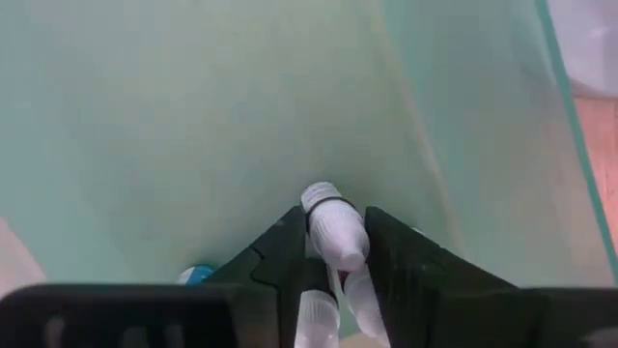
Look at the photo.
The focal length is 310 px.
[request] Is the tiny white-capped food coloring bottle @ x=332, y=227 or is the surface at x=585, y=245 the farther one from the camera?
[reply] surface at x=585, y=245
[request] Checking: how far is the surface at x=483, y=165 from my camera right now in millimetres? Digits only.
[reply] 125
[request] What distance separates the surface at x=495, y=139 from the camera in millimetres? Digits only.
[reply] 123
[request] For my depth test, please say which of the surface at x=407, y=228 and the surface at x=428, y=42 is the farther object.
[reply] surface at x=428, y=42
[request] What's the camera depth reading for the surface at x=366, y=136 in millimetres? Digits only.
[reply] 121
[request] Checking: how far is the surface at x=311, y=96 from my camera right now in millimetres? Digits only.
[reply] 117
